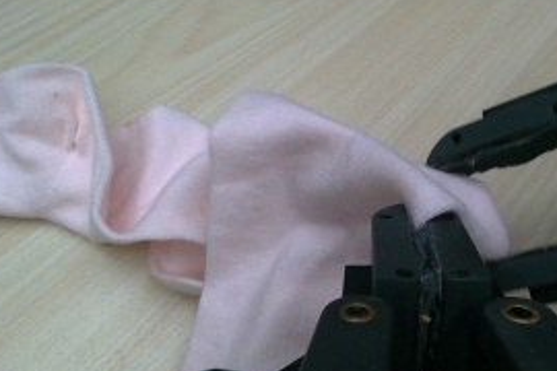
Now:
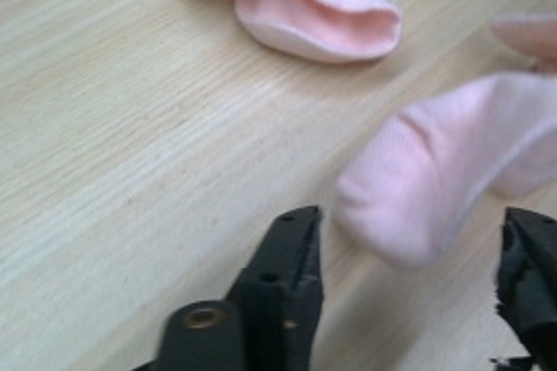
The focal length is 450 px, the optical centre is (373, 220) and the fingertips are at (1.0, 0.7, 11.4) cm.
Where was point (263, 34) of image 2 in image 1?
[174, 285]
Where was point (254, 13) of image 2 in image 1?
[166, 270]
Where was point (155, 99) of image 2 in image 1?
out of view
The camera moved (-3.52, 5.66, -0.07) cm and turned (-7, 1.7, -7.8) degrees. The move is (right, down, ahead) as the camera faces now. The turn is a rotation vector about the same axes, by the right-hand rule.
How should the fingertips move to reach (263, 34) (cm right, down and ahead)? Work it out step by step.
Match in image 1: (174, 285)
Lens distortion: small
Corrected for the turn = (174, 285) rotated by (7, -1.7, 7.8) degrees = (156, 202)
Shift in y = 202 − 34 = 168 px
Pixels from centre = 202 − 220 = -18 px
Depth = (focal length × move down − pixels from centre × move ahead) / shift = (450 × 5.66 − (-18) × (-0.07)) / 168 = (2547 − 1.26) / 168 = 2545.74 / 168 = 15.2 cm
Right of the camera = (x − centre x) × depth / focal length = (263 − 373) × 15.2 / 450 = -3.7 cm
Down from the camera = (y − centre y) × depth / focal length = (34 − 220) × 15.2 / 450 = -6.3 cm
From the fingertips = (right, down, depth) − fingertips = (-3.7, -6.3, 15.2) − (1.0, 0.7, 11.4) = (-4.7, -7.0, 3.8) cm
Between the fingers? no
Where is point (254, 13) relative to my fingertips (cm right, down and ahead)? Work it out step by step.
Match in image 1: (166, 270)
Lens distortion: small
Corrected for the turn = (166, 270) rotated by (7, -1.7, 7.8) degrees = (149, 186)
Shift in y = 186 − 13 = 173 px
Pixels from centre = 186 − 220 = -34 px
Depth = (focal length × move down − pixels from centre × move ahead) / shift = (450 × 5.66 − (-34) × (-0.07)) / 173 = (2547 − 2.38) / 173 = 2544.62 / 173 = 14.7 cm
Right of the camera = (x − centre x) × depth / focal length = (254 − 373) × 14.7 / 450 = -3.9 cm
Down from the camera = (y − centre y) × depth / focal length = (13 − 220) × 14.7 / 450 = -6.8 cm
From the fingertips = (right, down, depth) − fingertips = (-3.9, -6.8, 14.7) − (1.0, 0.7, 11.4) = (-4.9, -7.5, 3.3) cm
Between the fingers? no
